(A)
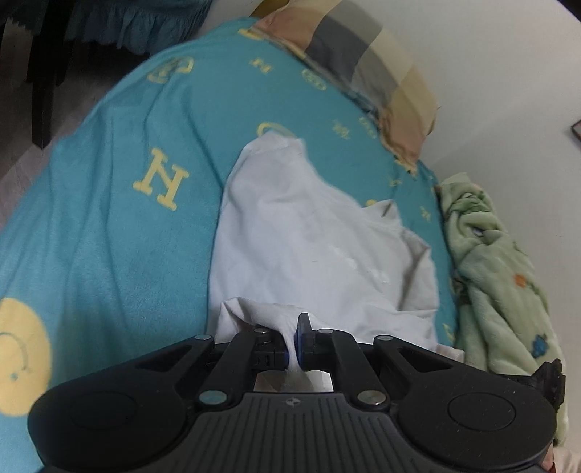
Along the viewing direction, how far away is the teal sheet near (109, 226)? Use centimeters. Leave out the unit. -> 15.9
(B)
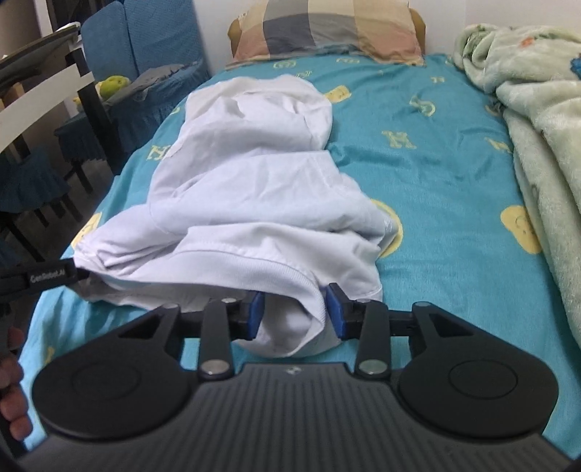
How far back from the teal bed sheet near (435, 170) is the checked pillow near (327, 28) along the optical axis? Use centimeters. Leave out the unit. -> 45.4
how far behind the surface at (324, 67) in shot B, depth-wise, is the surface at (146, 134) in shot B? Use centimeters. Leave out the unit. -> 32.5
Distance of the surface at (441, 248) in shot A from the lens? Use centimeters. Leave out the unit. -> 66.7
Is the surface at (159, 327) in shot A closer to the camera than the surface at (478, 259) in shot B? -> Yep.
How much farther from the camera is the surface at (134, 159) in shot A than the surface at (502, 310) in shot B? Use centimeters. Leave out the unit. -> 3.3
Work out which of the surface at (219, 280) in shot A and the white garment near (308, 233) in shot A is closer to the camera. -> surface at (219, 280) in shot A
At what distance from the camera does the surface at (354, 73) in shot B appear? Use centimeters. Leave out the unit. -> 58.2
